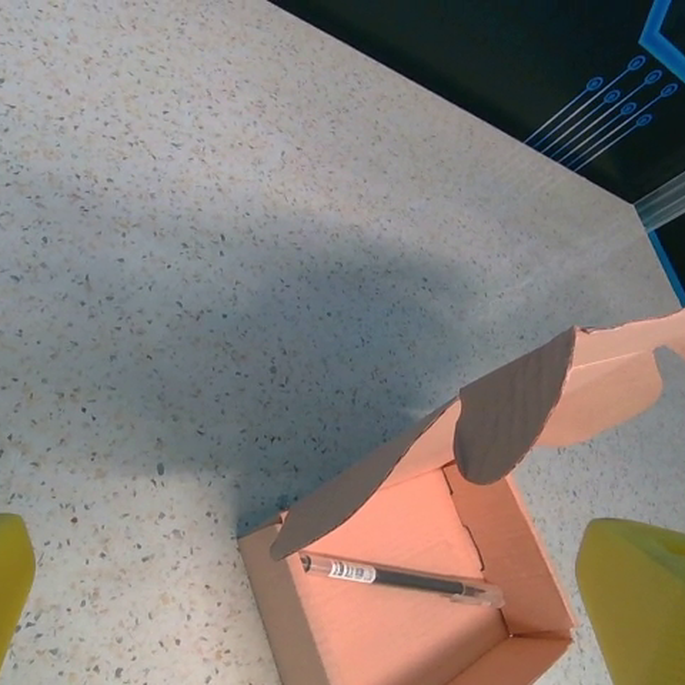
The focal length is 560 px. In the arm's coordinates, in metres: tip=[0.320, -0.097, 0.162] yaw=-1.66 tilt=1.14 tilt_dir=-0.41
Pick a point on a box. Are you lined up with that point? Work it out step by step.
Box: pixel (388, 635)
Going straight down, the gripper lands at: (70, 622)
Offset right in the picture ≈ 0.150 m
Offset up in the picture ≈ 0.004 m
Picture right, in the arm's axes = (cos(yaw), sin(yaw)) = (cos(-1.66), sin(-1.66)) = (-0.089, -0.996)
Picture up, in the arm's axes = (-sin(yaw), cos(yaw)) = (0.996, -0.089)
Move = offset right × picture right + offset up × picture up = 0.150 × (-0.089, -0.996) + 0.004 × (0.996, -0.089) = (-0.009, -0.150) m
New position = tip + move = (0.320, -0.097) + (-0.009, -0.150) = (0.311, -0.247) m
Distance to move = √((-0.009)² + (-0.150)²) = 0.150 m
Lined up (within 0.02 m)? 0.150 ≥ 0.02, so no
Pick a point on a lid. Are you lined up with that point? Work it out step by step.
Lid: pixel (517, 407)
Going straight down, the gripper lands at: (70, 622)
Offset right in the picture ≈ 0.052 m
Offset up in the picture ≈ 0.036 m
Picture right, in the arm's axes = (cos(yaw), sin(yaw)) = (cos(-1.66), sin(-1.66)) = (-0.089, -0.996)
Picture up, in the arm's axes = (-sin(yaw), cos(yaw)) = (0.996, -0.089)
Move = offset right × picture right + offset up × picture up = 0.052 × (-0.089, -0.996) + 0.036 × (0.996, -0.089) = (0.031, -0.055) m
New position = tip + move = (0.320, -0.097) + (0.031, -0.055) = (0.351, -0.152) m
Distance to move = √(0.031² + (-0.055)²) = 0.063 m
Lined up (within 0.02 m)? 0.063 ≥ 0.02, so no
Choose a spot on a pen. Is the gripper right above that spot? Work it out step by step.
Pen: pixel (403, 578)
Going straight down, the gripper lands at: (70, 622)
Offset right in the picture ≈ 0.157 m
Offset up in the picture ≈ 0.030 m
Picture right, in the arm's axes = (cos(yaw), sin(yaw)) = (cos(-1.66), sin(-1.66)) = (-0.089, -0.996)
Picture up, in the arm's axes = (-sin(yaw), cos(yaw)) = (0.996, -0.089)
Move = offset right × picture right + offset up × picture up = 0.157 × (-0.089, -0.996) + 0.030 × (0.996, -0.089) = (0.016, -0.159) m
New position = tip + move = (0.320, -0.097) + (0.016, -0.159) = (0.336, -0.256) m
Distance to move = √(0.016² + (-0.159)²) = 0.160 m
Lined up (within 0.02 m)? 0.160 ≥ 0.02, so no
